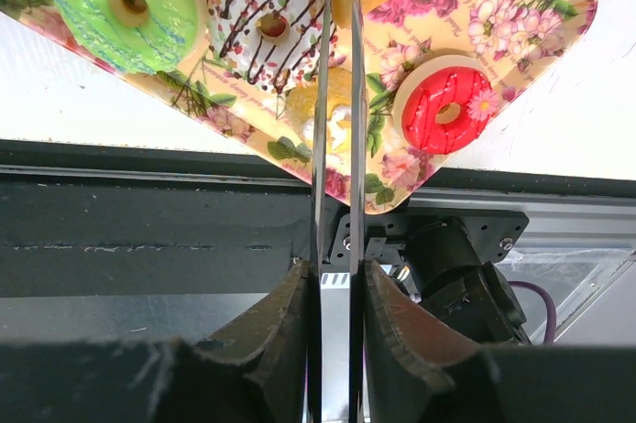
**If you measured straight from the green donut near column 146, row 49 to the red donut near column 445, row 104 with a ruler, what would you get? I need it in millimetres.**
About 177 millimetres.

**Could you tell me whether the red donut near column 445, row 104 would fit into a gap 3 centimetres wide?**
no

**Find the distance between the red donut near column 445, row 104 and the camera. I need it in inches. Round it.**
Its depth is about 10 inches.

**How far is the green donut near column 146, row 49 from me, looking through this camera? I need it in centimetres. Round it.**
20 centimetres or so.

